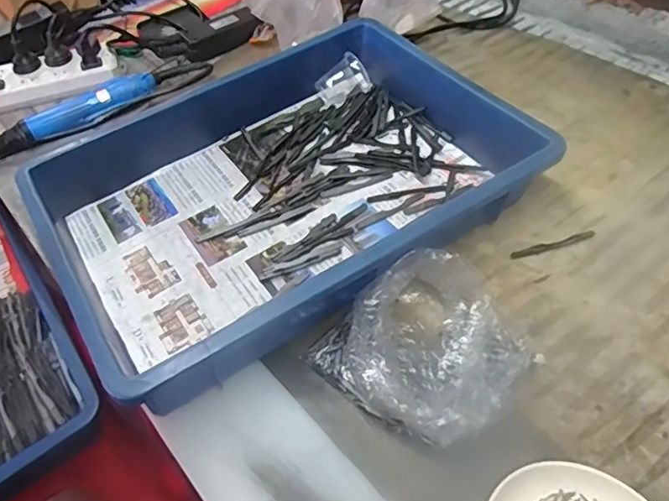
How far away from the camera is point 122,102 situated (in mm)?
629

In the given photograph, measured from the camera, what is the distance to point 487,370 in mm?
427

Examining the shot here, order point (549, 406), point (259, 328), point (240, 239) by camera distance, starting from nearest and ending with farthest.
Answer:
point (259, 328) → point (549, 406) → point (240, 239)

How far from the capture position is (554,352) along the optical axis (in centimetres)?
45.7

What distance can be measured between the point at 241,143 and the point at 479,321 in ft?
1.04

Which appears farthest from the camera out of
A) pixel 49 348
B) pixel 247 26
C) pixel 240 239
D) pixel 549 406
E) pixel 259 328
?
pixel 247 26

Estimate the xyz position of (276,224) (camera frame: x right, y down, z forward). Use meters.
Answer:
(-0.058, -0.026, 0.518)

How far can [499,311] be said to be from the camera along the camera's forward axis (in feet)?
1.56

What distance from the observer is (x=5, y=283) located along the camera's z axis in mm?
683

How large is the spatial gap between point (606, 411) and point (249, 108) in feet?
1.42

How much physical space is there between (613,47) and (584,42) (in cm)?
3.3

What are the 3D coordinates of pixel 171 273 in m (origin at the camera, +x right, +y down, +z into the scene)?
(-0.152, 0.022, 0.483)

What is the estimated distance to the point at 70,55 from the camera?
657 mm

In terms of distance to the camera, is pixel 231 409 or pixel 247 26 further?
pixel 247 26

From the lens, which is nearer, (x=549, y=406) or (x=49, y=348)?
(x=549, y=406)

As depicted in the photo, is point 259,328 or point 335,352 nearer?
point 259,328

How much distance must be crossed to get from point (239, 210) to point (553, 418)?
32.0 centimetres

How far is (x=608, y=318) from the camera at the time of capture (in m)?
0.48

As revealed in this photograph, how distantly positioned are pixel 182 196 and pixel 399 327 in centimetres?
25.5

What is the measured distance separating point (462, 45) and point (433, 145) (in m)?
0.21

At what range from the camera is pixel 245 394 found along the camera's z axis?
1.370 ft

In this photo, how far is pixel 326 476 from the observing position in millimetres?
389

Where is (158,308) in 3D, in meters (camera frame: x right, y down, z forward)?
(-0.156, 0.051, 0.458)
